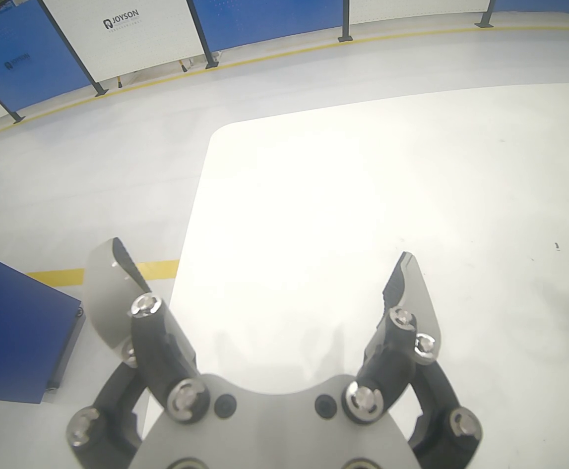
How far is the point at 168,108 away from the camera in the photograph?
2.34 metres

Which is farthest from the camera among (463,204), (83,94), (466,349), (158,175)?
(83,94)

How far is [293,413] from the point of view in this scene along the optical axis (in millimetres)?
57

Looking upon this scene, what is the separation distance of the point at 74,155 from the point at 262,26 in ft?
7.56

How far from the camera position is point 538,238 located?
0.902 ft

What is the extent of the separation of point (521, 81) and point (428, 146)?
2.26 metres

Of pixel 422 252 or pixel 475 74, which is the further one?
pixel 475 74

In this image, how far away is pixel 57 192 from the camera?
1816 mm

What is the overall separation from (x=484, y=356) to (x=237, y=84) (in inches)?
109.66

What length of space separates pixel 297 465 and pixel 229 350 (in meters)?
0.23

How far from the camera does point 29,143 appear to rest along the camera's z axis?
2561 millimetres

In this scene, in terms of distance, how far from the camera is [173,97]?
8.163ft

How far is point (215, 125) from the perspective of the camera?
6.502 ft

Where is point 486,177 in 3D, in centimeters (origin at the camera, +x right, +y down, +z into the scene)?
(29.7, -8.4, 34.3)

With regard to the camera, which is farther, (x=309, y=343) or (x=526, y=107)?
(x=526, y=107)

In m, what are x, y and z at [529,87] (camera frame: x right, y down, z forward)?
(0.521, -0.315, 0.470)

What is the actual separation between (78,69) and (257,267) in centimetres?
423.4

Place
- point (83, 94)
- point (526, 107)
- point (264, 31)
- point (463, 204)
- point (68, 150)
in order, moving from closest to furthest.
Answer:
point (463, 204)
point (526, 107)
point (68, 150)
point (264, 31)
point (83, 94)

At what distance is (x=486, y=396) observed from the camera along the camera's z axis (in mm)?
196

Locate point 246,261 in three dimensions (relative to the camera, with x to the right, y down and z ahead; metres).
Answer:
(-0.051, 0.035, 0.315)

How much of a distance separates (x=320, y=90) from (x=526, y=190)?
2.05 meters

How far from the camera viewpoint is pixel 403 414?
0.20 metres

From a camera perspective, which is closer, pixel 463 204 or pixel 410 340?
pixel 410 340
